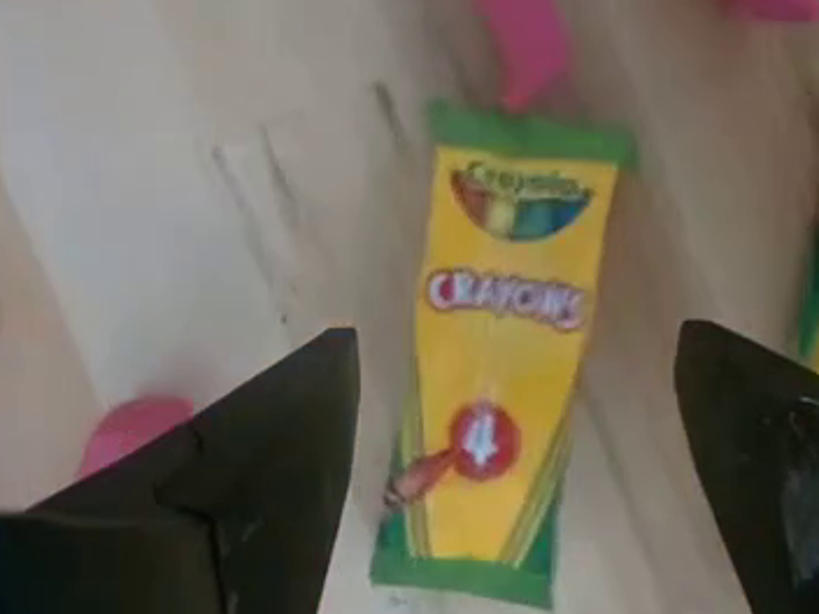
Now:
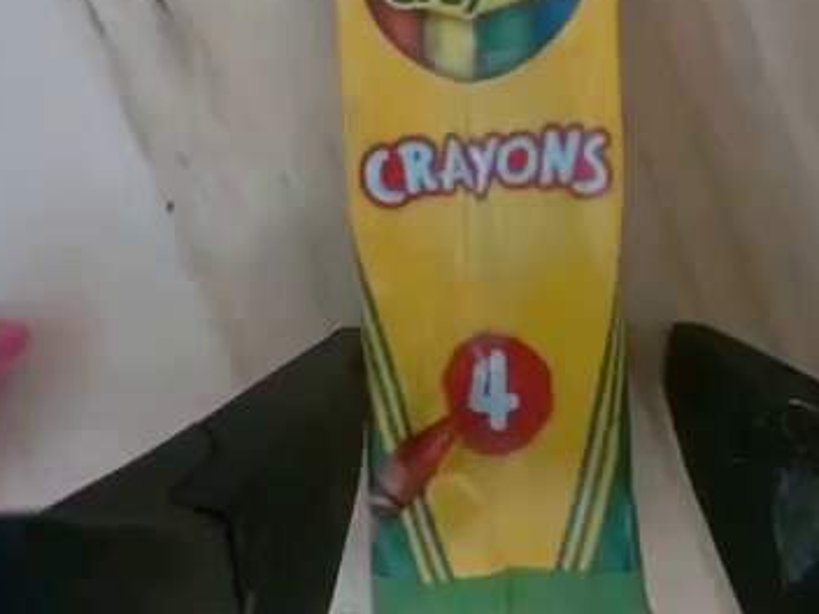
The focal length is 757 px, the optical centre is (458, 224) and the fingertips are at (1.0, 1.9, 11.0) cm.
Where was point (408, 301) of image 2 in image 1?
[439, 371]
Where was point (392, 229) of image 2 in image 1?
[438, 324]
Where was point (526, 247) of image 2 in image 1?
[521, 353]
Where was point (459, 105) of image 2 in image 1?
[497, 254]
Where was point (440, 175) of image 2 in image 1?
[476, 296]
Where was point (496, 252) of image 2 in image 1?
[501, 351]
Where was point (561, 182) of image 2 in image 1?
[551, 318]
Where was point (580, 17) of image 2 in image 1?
[583, 218]
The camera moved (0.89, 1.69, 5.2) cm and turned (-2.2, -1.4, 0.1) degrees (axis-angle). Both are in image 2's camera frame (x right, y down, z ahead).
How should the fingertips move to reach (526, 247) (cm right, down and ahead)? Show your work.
Match in image 1: (521, 353)
Lens distortion: small
With the camera's turn undone = (521, 353) rotated by (2.2, 1.4, -0.1) degrees = (539, 323)
Shift in y = 323 - 247 = 76 px
Pixels from centre = 323 - 224 = 99 px
Depth = (focal length · move down - pixels from centre · move ahead) / shift = (757 · 1.69 - 99 · 5.2) / 76 = (1279.33 - 514.8) / 76 = 764.53 / 76 = 10.1 cm
Right of the camera = (x - centre x) · depth / focal length = (526 - 458) · 10.1 / 757 = 0.9 cm
Down from the camera = (y - centre y) · depth / focal length = (247 - 224) · 10.1 / 757 = 0.3 cm
Offset = (right, down, depth) - fingertips = (0.9, 0.3, 10.1) - (1.0, 1.9, 11.0) = (-0.1, -1.6, -0.9) cm
If I closed now, would that point be between the fingertips? maybe
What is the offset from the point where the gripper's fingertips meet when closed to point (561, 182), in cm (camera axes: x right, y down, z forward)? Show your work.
Match in image 1: (551, 318)
Lens distortion: small
With the camera's turn undone = (551, 318) rotated by (2.2, 1.4, -0.1) degrees = (570, 289)
Shift in y = 289 - 182 = 107 px
Pixels from centre = 289 - 224 = 65 px
Depth = (focal length · move down - pixels from centre · move ahead) / shift = (757 · 1.69 - 65 · 5.2) / 107 = (1279.33 - 338) / 107 = 941.33 / 107 = 8.8 cm
Right of the camera = (x - centre x) · depth / focal length = (561 - 458) · 8.8 / 757 = 1.2 cm
Down from the camera = (y - centre y) · depth / focal length = (182 - 224) · 8.8 / 757 = -0.5 cm
Offset = (right, down, depth) - fingertips = (1.2, -0.5, 8.8) - (1.0, 1.9, 11.0) = (0.2, -2.4, -2.2) cm
If I closed now, would that point be between the fingertips? no
